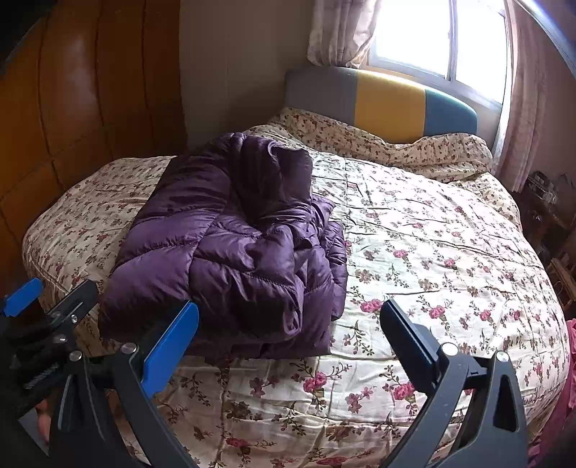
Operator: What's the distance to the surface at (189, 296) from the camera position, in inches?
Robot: 5.5 in.
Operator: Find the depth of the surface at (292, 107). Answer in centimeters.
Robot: 99.9 cm.
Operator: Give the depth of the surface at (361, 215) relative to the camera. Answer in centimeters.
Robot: 41.1 cm.
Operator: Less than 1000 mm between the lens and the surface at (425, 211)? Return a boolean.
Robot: True
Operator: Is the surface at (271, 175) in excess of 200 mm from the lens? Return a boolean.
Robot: True
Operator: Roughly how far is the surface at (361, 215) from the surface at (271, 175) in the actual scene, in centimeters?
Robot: 23.6 cm.
